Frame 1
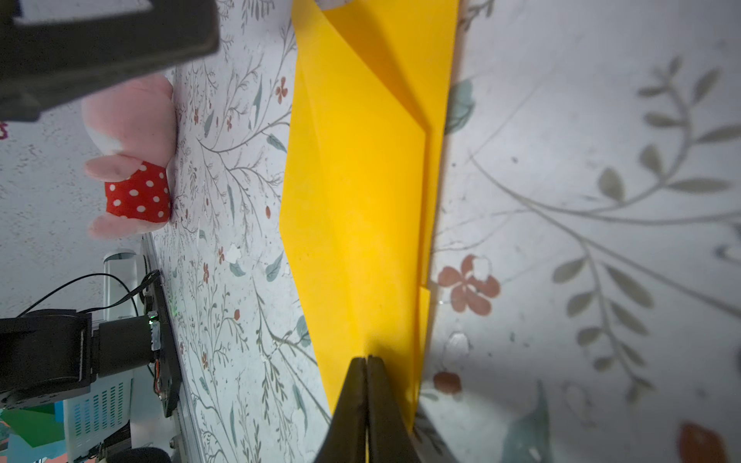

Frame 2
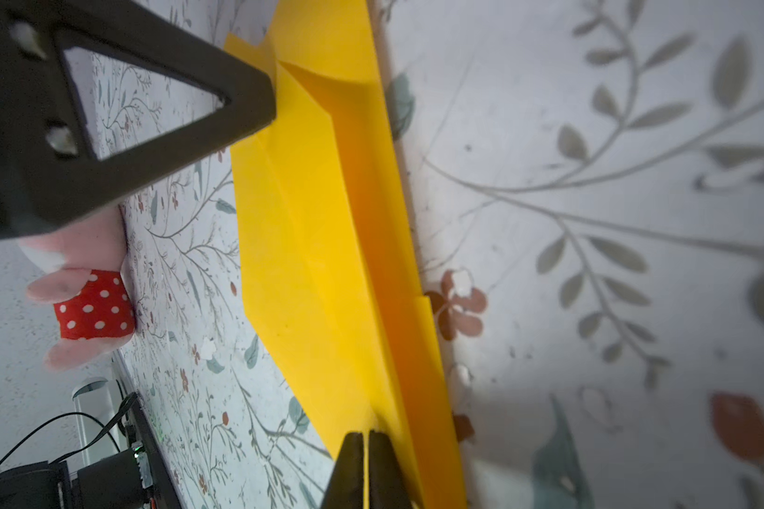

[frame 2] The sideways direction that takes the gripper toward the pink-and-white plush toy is left.
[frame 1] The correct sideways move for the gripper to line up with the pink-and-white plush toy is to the left.
